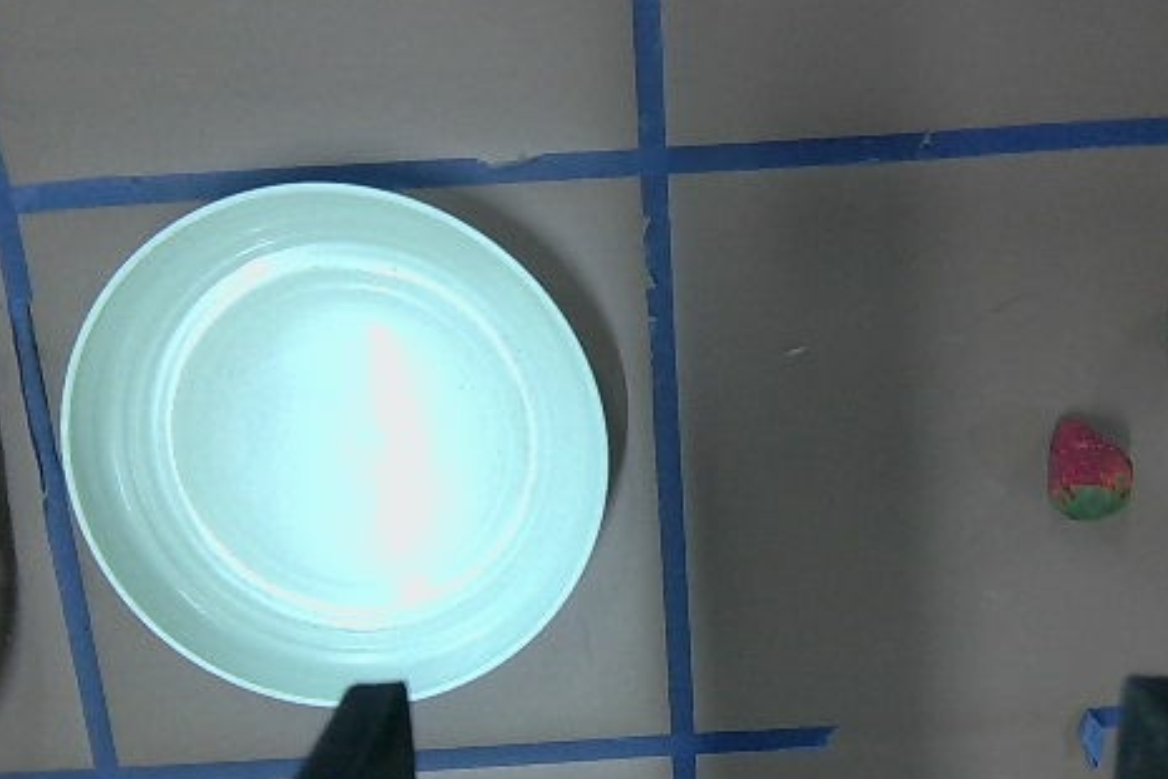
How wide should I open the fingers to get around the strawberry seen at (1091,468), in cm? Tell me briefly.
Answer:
The span of the strawberry seen at (1091,468) from edge to edge is 2.9 cm.
